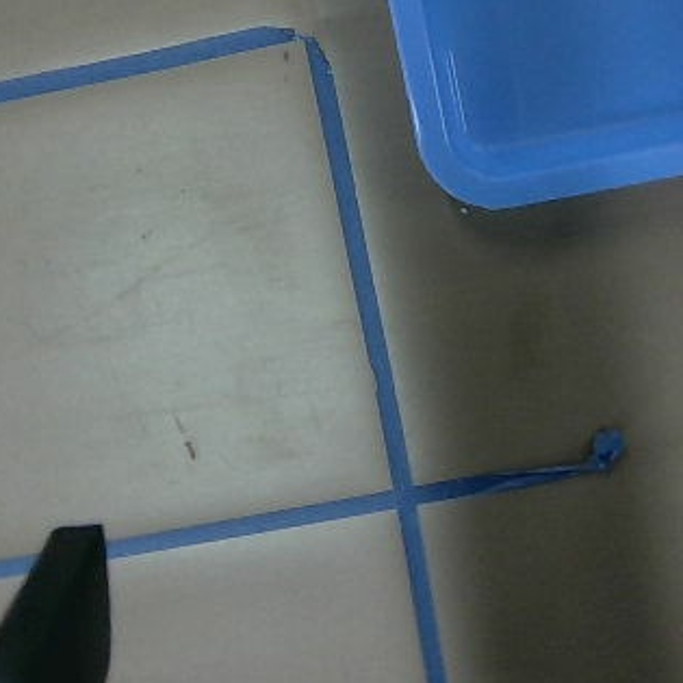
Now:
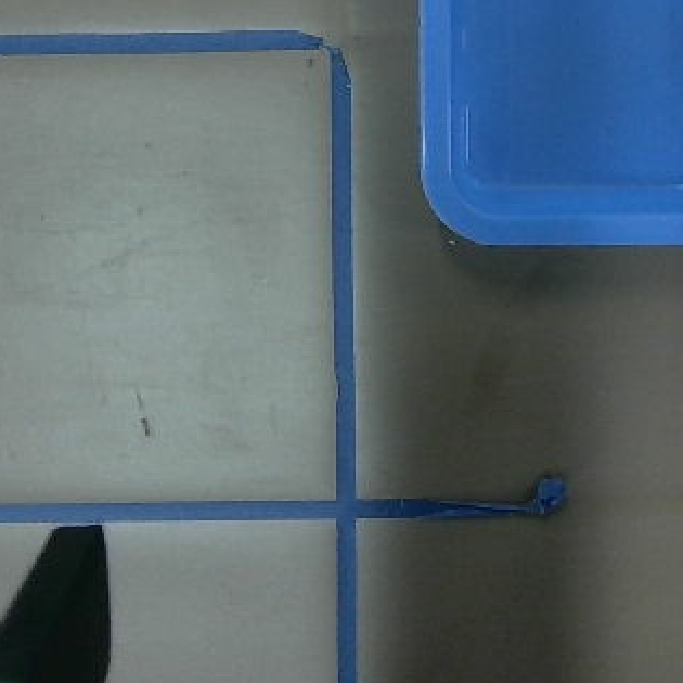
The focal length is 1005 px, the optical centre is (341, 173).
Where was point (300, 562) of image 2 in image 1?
[366, 557]
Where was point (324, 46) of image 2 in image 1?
[297, 37]
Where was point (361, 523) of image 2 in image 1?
[421, 509]
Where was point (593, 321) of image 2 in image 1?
[623, 266]
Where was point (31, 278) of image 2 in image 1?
[48, 323]
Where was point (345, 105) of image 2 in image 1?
[329, 92]
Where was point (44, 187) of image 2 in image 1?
[43, 231]
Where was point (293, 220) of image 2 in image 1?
[298, 218]
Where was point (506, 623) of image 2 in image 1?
[589, 583]
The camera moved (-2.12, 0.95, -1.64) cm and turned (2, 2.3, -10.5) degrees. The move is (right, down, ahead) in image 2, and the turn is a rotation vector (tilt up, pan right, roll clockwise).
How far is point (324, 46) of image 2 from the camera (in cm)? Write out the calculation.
Same point in image 1: (297, 37)
Lens distortion: small
With the camera's turn undone = (297, 37) rotated by (-2, -2.3, 10.5) degrees = (279, 63)
Shift in x = 279 − 324 = -45 px
Pixels from centre = 279 − 341 = -62 px
Depth = (focal length × move right − pixels from centre × move ahead) ÷ shift = (1005 × (-2.12) − (-62) × (-1.64)) ÷ (-45) = (-2130.6 − 101.68) ÷ (-45) = -2232.28 ÷ (-45) = 49.6 cm
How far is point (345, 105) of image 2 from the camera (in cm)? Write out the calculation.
Same point in image 1: (329, 92)
Lens distortion: small
With the camera's turn undone = (329, 92) rotated by (-2, -2.3, 10.5) degrees = (301, 122)
Shift in x = 301 − 345 = -44 px
Pixels from centre = 301 − 341 = -40 px
Depth = (focal length × move right − pixels from centre × move ahead) ÷ shift = (1005 × (-2.12) − (-40) × (-1.64)) ÷ (-44) = (-2130.6 − 65.6) ÷ (-44) = -2196.2 ÷ (-44) = 49.9 cm
